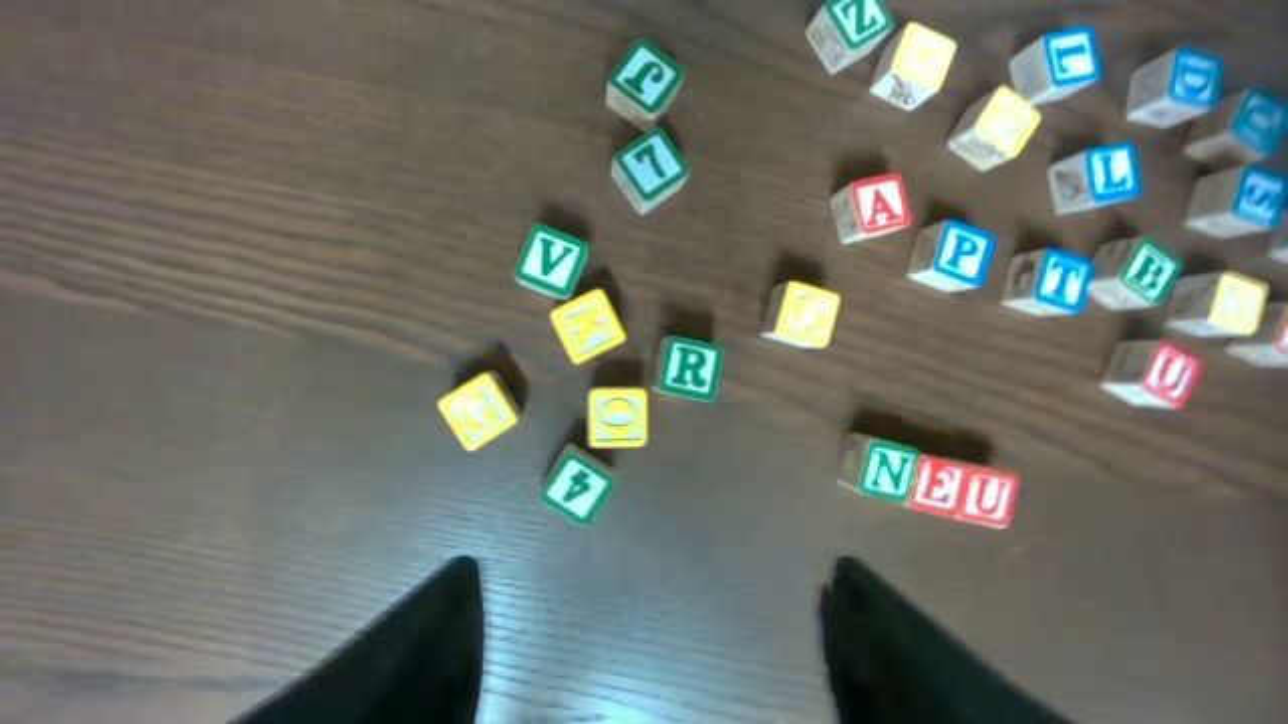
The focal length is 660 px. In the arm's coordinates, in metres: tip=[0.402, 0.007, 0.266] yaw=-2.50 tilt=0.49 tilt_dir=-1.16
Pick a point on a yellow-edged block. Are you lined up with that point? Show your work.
Yellow-edged block: at (614, 403)
Going straight down, the gripper lands at: (588, 439)
Gap right in the picture ≈ 0.013 m
Gap up in the picture ≈ 0.019 m
Picture right, in the arm's axes = (cos(yaw), sin(yaw)) = (cos(-2.50), sin(-2.50)) = (-0.801, -0.598)
Picture up, in the arm's axes = (-sin(yaw), cos(yaw)) = (0.598, -0.801)
Move = gap right * picture right + gap up * picture up = 0.013 * (-0.801, -0.598) + 0.019 * (0.598, -0.801) = (0.001, -0.023) m
New position = tip + move = (0.402, 0.007) + (0.001, -0.023) = (0.403, -0.016) m
Distance to move = sqrt(0.001^2 + (-0.023)^2) = 0.023 m
Lined up (within 0.02 m)? 0.023 >= 0.02, so no
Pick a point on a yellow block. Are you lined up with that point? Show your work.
Yellow block: at (588, 328)
Going straight down, the gripper lands at: (588, 439)
Gap right in the picture ≈ -0.001 m
Gap up in the picture ≈ 0.057 m
Picture right, in the arm's axes = (cos(yaw), sin(yaw)) = (cos(-2.50), sin(-2.50)) = (-0.801, -0.598)
Picture up, in the arm's axes = (-sin(yaw), cos(yaw)) = (0.598, -0.801)
Move = gap right * picture right + gap up * picture up = -0.001 * (-0.801, -0.598) + 0.057 * (0.598, -0.801) = (0.035, -0.045) m
New position = tip + move = (0.402, 0.007) + (0.035, -0.045) = (0.437, -0.038) m
Distance to move = sqrt(0.035^2 + (-0.045)^2) = 0.057 m
Lined up (within 0.02 m)? 0.057 >= 0.02, so no
